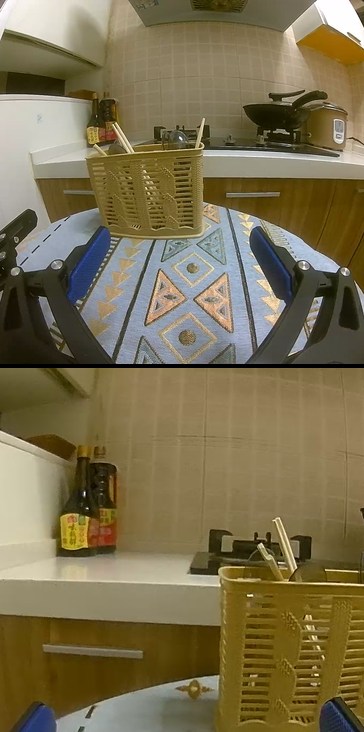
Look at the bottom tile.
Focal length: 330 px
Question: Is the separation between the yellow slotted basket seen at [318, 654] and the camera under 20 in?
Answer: Yes.

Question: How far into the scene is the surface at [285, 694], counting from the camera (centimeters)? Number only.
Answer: 24.8

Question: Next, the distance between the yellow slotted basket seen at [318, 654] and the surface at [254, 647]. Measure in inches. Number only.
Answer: 2.1

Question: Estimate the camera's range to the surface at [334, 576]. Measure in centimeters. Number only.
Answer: 30.3

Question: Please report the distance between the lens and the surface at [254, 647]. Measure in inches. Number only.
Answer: 9.8

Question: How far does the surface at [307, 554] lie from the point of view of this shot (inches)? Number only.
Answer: 28.0

